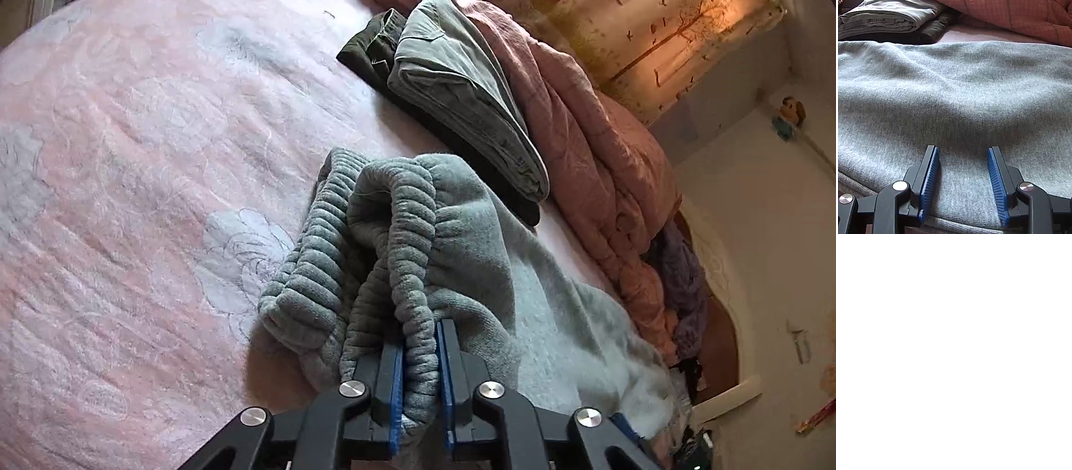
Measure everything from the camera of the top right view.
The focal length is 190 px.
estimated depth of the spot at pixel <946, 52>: 24.2 cm
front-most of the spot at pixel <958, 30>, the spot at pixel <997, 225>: The spot at pixel <997, 225>
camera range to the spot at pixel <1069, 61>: 20.9 cm
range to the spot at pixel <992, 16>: 41.4 cm
